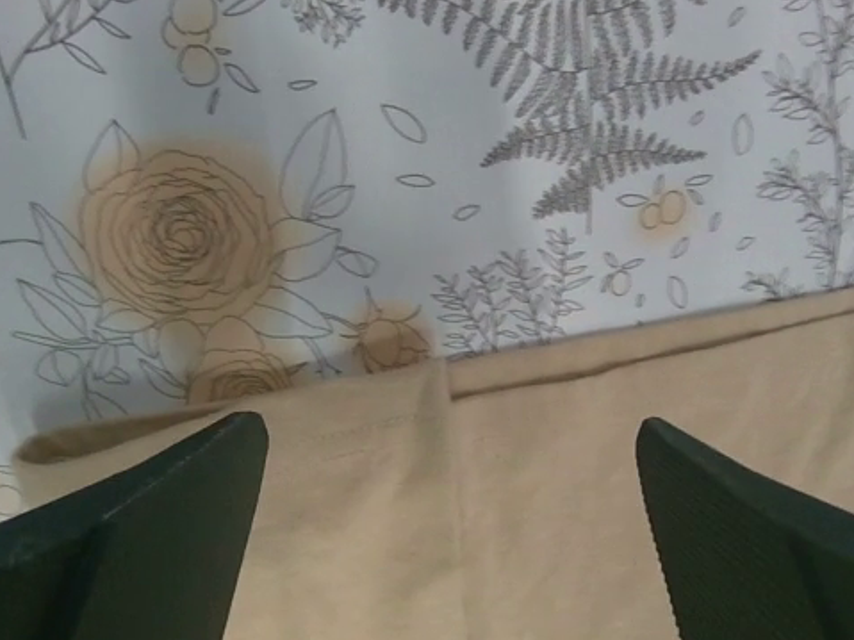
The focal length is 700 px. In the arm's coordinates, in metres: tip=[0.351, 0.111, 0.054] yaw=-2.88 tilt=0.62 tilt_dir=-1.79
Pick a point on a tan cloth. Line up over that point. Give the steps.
Tan cloth: pixel (451, 599)
Spot straight below the gripper: (401, 372)
Offset right in the picture ≈ 0.014 m
Offset up in the picture ≈ -0.077 m
Picture right, in the arm's axes = (cos(yaw), sin(yaw)) = (cos(-2.88), sin(-2.88)) = (-0.966, -0.259)
Picture up, in the arm's axes = (-sin(yaw), cos(yaw)) = (0.259, -0.966)
Move = offset right · picture right + offset up · picture up = 0.014 · (-0.966, -0.259) + (-0.077) · (0.259, -0.966) = (-0.033, 0.071) m
New position = tip + move = (0.351, 0.111) + (-0.033, 0.071) = (0.318, 0.182) m
Length of the move = √((-0.033)² + 0.071²) = 0.078 m
Lined up before the move (within 0.02 m)? 0.078 ≥ 0.02, so no
